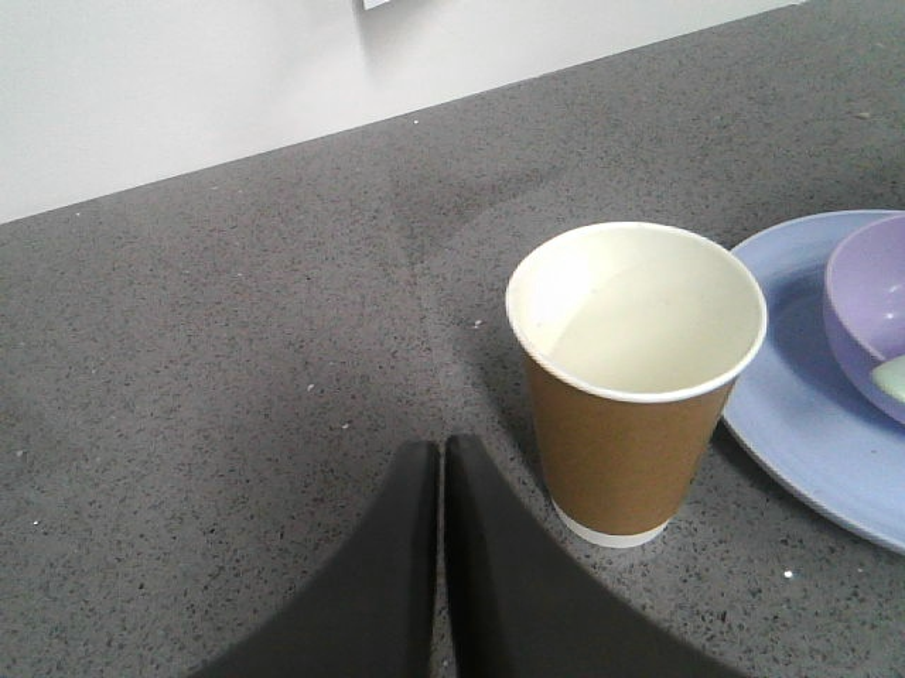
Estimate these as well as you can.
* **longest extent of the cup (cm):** 12
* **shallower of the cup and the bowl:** cup
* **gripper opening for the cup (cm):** 8
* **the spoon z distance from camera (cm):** 27
